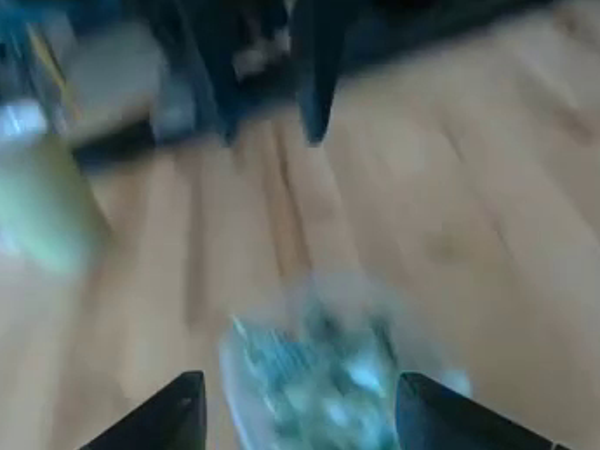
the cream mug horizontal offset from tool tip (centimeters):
20 left
